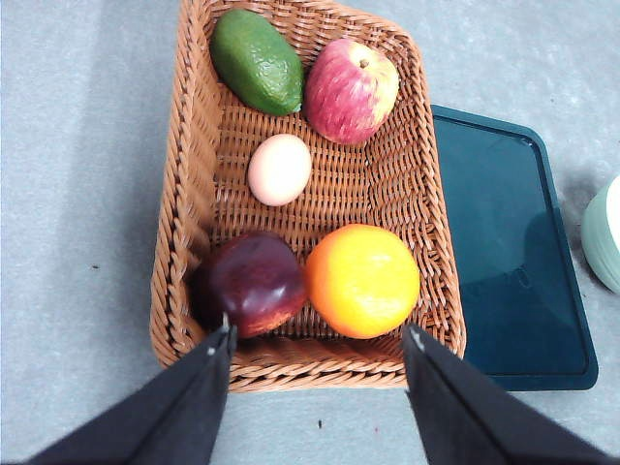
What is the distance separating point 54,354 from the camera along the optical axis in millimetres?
261

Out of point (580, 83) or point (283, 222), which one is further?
point (580, 83)

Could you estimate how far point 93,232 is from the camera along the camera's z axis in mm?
293

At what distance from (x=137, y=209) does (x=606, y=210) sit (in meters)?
0.422

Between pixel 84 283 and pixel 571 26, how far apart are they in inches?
26.64

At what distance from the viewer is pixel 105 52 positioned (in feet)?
1.125

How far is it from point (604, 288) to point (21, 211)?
0.515 metres

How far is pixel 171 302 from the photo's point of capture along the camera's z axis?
23.2 centimetres

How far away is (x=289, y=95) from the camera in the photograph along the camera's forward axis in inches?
13.13

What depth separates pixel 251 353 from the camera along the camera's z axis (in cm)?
25.9

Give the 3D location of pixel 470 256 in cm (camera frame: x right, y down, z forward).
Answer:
(13.4, 2.2, 39.8)

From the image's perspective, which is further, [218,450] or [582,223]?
[582,223]

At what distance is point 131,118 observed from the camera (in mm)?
331

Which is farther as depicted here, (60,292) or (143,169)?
(143,169)

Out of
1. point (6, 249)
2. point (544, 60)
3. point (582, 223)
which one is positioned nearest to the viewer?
point (6, 249)

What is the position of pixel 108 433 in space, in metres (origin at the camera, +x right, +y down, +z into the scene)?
(-0.037, 0.034, 0.075)

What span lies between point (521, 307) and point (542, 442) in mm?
359

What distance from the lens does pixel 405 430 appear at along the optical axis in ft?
1.057

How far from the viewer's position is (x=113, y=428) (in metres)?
0.077

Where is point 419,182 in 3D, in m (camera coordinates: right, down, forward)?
(0.075, -0.038, 0.339)

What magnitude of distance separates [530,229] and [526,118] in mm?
143

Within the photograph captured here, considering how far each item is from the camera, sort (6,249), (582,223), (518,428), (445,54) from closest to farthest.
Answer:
(518,428) → (6,249) → (582,223) → (445,54)

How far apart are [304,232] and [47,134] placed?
0.191 m
